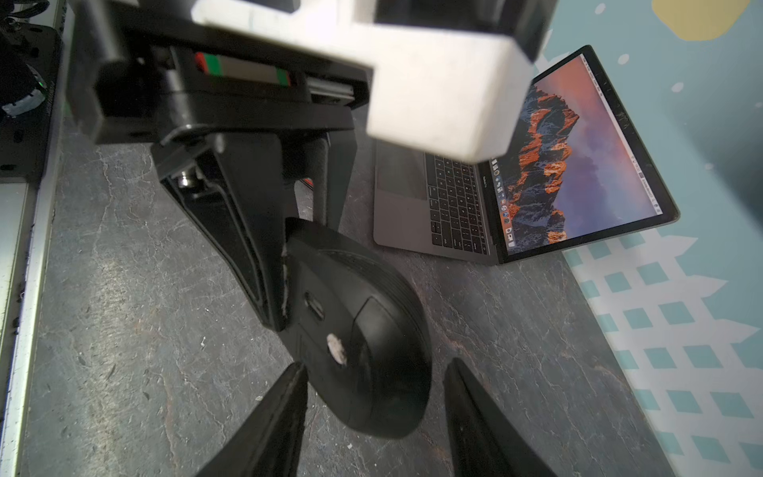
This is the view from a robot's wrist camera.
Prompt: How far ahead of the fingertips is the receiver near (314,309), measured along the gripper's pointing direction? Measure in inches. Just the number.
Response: 0.5

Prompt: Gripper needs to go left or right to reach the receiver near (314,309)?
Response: left

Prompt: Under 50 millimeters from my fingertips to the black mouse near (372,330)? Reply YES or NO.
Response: YES

